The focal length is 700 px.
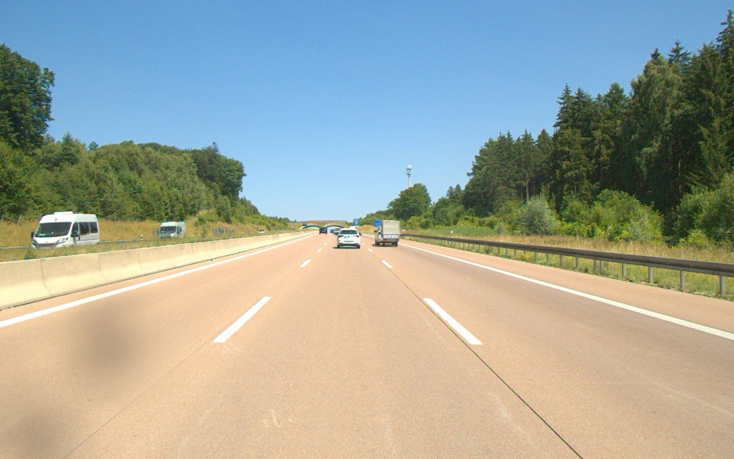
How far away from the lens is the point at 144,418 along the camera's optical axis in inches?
222

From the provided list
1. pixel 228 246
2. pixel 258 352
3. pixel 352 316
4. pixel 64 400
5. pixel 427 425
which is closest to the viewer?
pixel 427 425

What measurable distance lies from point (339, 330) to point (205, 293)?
6561 mm

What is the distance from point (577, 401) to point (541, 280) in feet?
47.3

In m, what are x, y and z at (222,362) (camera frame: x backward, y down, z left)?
(-7.92, 1.44, 1.65)

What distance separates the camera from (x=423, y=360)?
8.16m

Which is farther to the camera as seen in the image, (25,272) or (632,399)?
(25,272)

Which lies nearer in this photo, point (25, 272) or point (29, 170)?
point (25, 272)

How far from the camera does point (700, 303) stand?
47.3ft

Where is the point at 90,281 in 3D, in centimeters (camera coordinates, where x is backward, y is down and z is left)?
(-1732, 122, 688)

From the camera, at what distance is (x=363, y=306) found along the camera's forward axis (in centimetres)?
1357

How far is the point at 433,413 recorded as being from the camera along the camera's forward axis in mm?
5818

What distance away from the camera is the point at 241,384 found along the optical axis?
687cm

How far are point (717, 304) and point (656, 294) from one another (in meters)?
2.23

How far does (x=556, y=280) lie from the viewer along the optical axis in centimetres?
2030

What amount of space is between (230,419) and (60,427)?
1277 mm

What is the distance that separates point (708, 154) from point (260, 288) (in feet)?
231

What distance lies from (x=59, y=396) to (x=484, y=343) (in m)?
5.31

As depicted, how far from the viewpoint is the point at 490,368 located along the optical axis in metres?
7.66

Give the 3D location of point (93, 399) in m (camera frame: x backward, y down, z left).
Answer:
(-6.27, 1.45, 2.46)

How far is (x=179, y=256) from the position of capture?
26.9 metres

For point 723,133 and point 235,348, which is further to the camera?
point 723,133

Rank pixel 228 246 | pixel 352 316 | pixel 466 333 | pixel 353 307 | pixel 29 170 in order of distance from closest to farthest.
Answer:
1. pixel 466 333
2. pixel 352 316
3. pixel 353 307
4. pixel 228 246
5. pixel 29 170
